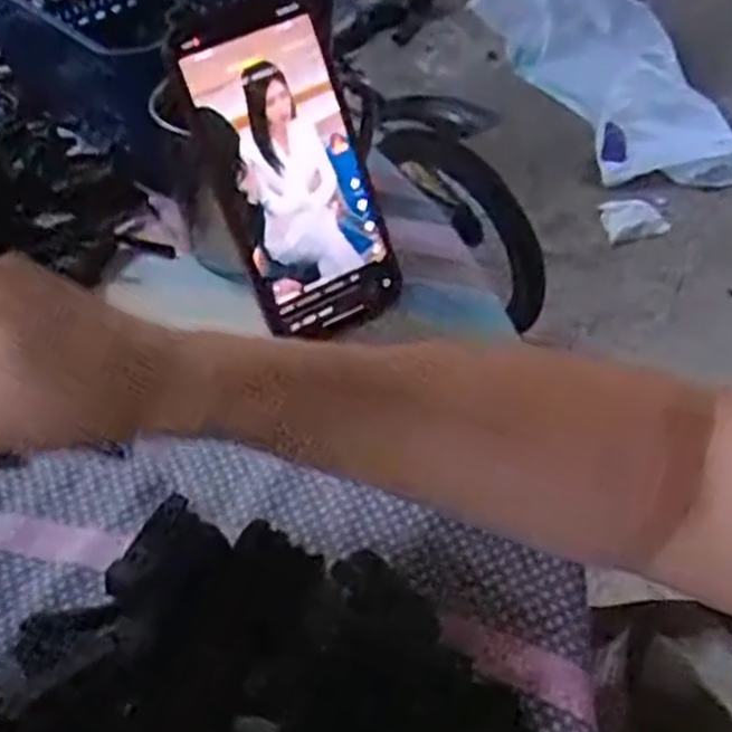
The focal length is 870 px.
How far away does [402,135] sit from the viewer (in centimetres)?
136.7

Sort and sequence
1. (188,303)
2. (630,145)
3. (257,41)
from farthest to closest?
(630,145)
(188,303)
(257,41)

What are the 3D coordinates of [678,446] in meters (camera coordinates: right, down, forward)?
(0.117, 0.030, 0.334)

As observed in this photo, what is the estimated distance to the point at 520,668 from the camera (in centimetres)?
32.1

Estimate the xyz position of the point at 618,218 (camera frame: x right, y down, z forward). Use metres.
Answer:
(0.519, -0.303, 1.856)

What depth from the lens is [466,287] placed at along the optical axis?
1.545ft

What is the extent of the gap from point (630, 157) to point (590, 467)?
1.749m

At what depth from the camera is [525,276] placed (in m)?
1.349

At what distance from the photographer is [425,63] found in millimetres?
2257

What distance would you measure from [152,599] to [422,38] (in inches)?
83.76

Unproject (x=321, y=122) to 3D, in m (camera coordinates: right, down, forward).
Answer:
(-0.022, -0.118, 0.427)

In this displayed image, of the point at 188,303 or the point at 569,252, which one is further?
the point at 569,252

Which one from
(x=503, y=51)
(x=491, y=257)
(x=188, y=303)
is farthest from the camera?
(x=503, y=51)

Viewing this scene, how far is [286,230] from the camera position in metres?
0.426

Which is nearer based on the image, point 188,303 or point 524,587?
point 524,587

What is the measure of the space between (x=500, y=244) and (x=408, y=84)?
3.534ft

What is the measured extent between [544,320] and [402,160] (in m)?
0.485

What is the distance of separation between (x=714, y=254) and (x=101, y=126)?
1.456 meters

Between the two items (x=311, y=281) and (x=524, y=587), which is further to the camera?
(x=311, y=281)

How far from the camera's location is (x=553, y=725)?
30.6 centimetres

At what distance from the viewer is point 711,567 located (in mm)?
307

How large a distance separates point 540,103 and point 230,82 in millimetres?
1860

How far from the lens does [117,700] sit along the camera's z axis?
0.290m
